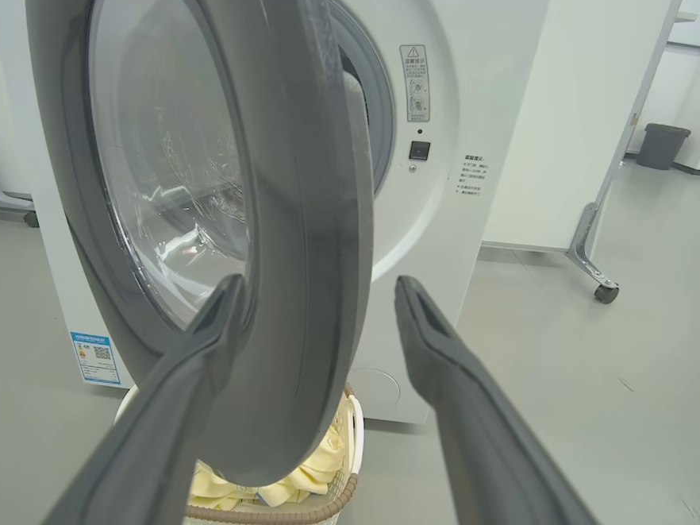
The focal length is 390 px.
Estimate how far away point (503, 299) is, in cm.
104.9
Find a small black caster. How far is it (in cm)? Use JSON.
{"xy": [606, 293], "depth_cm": 106.3}
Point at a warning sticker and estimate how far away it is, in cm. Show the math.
Location: (412, 51)
Edges: (412, 45), (420, 121)
Size in pixels = √((420 - 412)² + (121 - 45)²) = 76 px
Real size ≈ 7.9 cm
Distance from the camera = focal length · real size / size in pixels = 390 · 7.9 / 76 = 40.5 cm
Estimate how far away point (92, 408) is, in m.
0.641
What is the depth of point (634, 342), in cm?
91.6
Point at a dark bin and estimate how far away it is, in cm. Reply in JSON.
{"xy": [666, 137], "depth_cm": 288.6}
